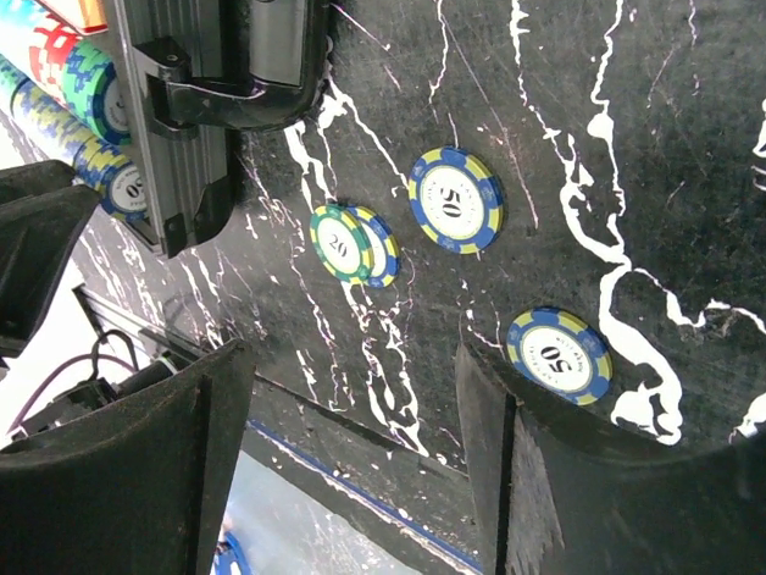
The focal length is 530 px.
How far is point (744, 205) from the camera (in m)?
0.13
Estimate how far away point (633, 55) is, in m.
0.13
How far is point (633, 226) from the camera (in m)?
0.15
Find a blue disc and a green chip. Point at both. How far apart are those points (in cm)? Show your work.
Blue disc: at (559, 354), depth ≈ 18.9 cm
Green chip: at (340, 242), depth ≈ 24.3 cm
Offset in the image plane ≈ 9.3 cm
Depth offset = 24.3 − 18.9 = 5.4 cm
Total distance = √(offset in the image plane² + depth offset²) = √(9.3² + 5.4²) = 10.8 cm
